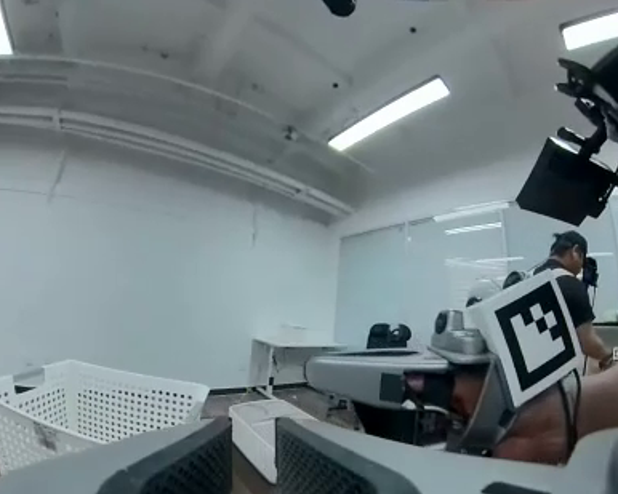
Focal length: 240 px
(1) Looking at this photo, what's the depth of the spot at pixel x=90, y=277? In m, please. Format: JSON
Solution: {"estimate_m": 1.836}
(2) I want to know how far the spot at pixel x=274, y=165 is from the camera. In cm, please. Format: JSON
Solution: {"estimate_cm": 335.7}
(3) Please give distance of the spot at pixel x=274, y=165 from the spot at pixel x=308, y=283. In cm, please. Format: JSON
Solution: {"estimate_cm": 176.0}
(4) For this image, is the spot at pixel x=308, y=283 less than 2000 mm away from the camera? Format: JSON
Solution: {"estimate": false}
